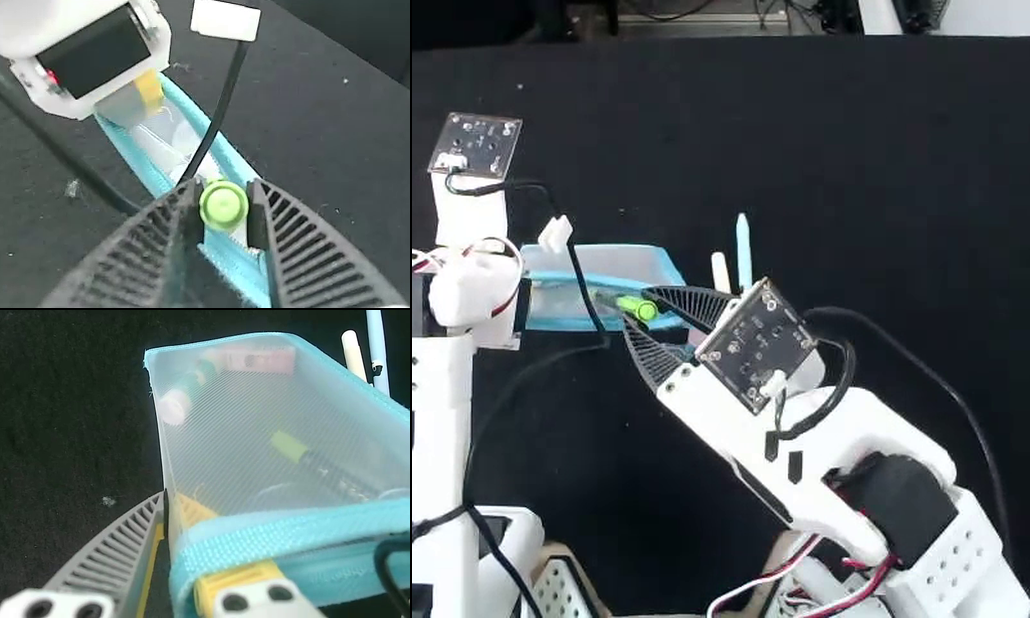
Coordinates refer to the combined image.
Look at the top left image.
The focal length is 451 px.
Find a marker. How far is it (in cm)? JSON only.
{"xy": [222, 202], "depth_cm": 12.1}
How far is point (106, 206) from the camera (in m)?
0.335
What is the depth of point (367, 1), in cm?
79.9
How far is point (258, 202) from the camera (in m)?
0.119
